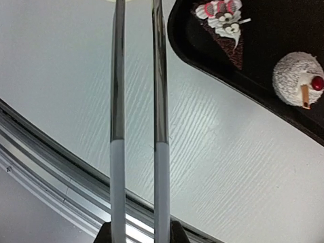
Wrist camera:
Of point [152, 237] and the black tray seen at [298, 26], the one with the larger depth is point [152, 237].
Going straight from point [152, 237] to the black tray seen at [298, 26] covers 32.4 cm.
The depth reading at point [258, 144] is 24.7 cm.
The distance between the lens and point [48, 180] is 33.0 cm.
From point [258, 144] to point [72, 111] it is 23.6 cm.
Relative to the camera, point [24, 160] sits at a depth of 33.5 cm.
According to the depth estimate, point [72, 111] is 29.6 cm from the camera.
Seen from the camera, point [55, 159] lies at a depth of 32.2 cm.
